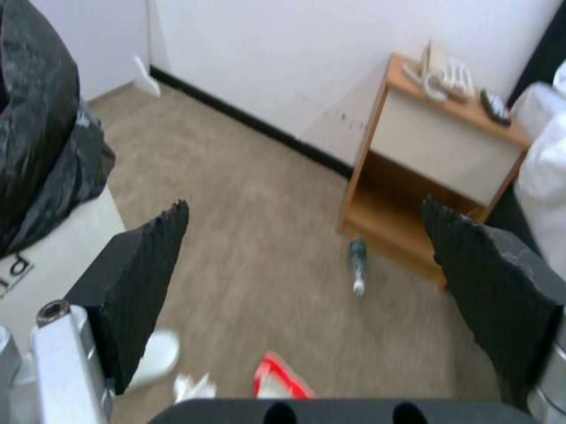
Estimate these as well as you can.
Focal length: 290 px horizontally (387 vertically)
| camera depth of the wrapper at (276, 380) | 25.6 in |
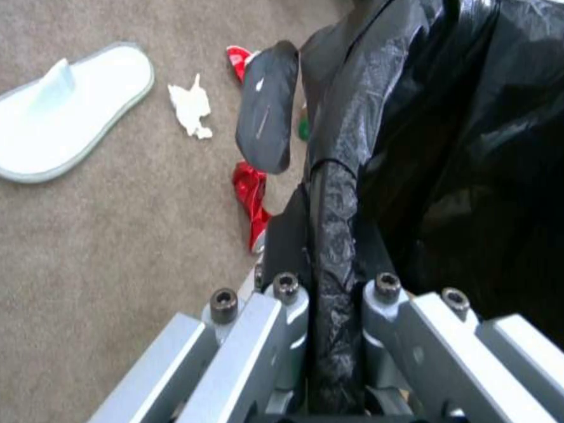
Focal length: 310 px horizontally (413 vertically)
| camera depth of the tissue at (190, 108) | 22.1 in |
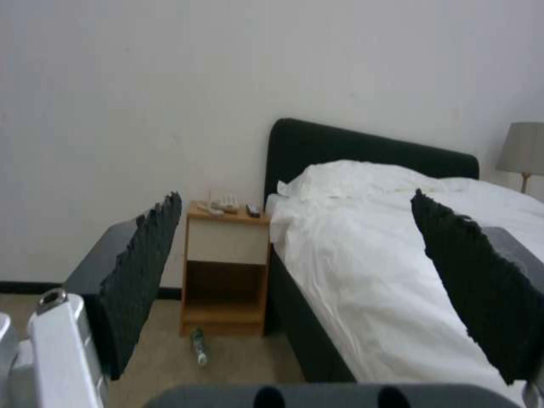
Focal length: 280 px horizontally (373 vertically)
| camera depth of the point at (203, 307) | 53.5 in |
